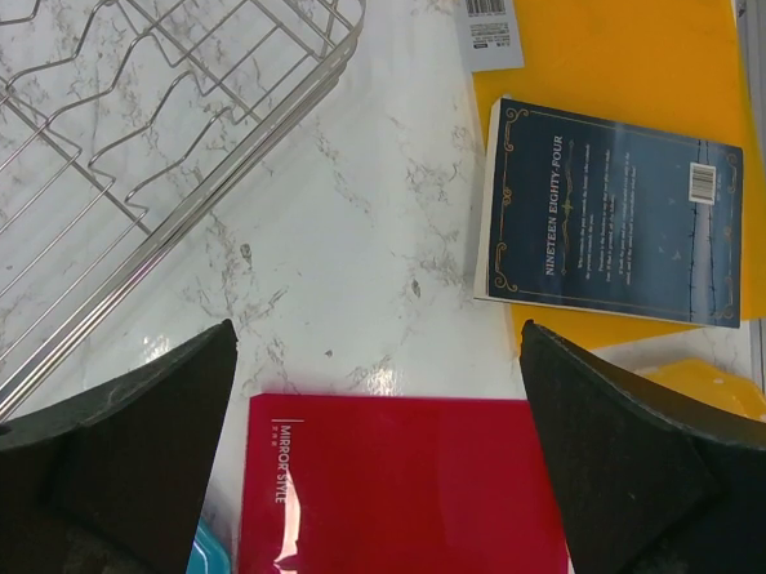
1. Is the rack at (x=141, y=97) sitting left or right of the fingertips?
left
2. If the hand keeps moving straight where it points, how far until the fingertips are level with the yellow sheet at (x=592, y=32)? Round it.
32 cm
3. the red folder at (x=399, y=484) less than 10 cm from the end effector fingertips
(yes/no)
no
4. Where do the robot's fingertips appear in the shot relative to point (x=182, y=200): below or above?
below
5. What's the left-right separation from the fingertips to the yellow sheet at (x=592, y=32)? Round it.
right: 17 cm
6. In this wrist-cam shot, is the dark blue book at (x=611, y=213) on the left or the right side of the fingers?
right
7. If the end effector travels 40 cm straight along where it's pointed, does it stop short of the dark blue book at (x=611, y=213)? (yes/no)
no
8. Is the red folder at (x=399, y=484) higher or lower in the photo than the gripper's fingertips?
lower
